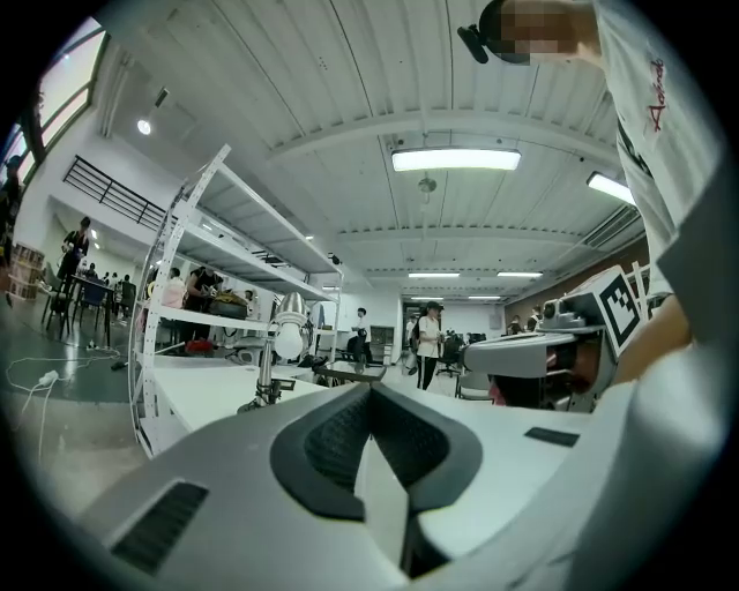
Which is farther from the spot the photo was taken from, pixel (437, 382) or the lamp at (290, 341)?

Pixel (437, 382)

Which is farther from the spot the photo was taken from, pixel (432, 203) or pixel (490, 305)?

Pixel (490, 305)

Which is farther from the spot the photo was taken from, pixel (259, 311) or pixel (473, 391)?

Pixel (259, 311)

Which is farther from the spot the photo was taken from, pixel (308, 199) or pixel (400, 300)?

Pixel (400, 300)

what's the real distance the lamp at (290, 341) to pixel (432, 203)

Around 2.61 m

